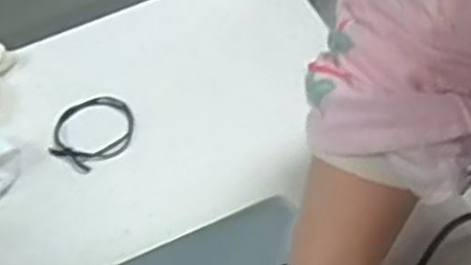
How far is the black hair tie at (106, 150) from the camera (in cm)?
57.2
